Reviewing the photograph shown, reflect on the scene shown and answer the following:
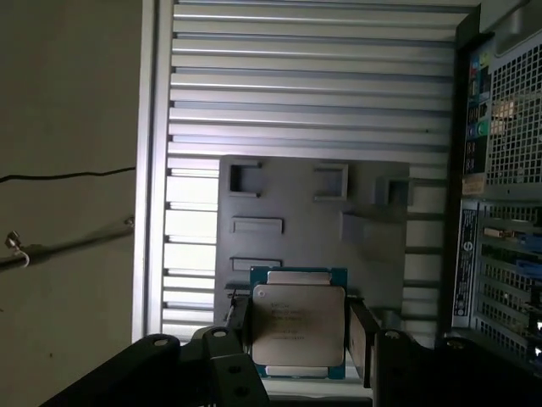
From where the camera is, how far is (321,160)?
38.3 centimetres

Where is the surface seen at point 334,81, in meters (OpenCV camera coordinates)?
(0.073, -0.145, 0.384)

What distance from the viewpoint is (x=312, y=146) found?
38.7cm

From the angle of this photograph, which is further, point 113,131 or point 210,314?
point 113,131

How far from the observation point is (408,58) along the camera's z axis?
38.0 cm

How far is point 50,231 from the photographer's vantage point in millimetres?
1239

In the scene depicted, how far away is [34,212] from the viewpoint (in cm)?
123.5

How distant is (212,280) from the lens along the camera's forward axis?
39.6 centimetres

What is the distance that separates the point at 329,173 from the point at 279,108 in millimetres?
94

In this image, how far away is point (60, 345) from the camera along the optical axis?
126.9 cm

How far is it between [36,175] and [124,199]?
0.336m

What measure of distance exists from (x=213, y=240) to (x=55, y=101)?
1.182 m

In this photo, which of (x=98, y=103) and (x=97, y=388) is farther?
(x=98, y=103)

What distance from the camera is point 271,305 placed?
0.511 feet

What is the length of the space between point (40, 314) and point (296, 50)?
4.585 ft

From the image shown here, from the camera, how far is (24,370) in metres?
1.287

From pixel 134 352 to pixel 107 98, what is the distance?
1.328 meters

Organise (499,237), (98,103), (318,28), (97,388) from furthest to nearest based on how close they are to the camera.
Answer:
(98,103), (318,28), (499,237), (97,388)

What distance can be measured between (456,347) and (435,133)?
1.085 ft

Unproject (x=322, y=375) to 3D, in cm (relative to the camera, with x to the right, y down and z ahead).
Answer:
(2.4, 7.9, 15.6)

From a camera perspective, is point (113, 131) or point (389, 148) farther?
point (113, 131)

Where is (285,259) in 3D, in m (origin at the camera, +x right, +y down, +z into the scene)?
(0.016, 0.059, 0.386)

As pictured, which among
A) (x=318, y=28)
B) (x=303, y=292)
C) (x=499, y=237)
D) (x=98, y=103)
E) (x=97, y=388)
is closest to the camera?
(x=97, y=388)
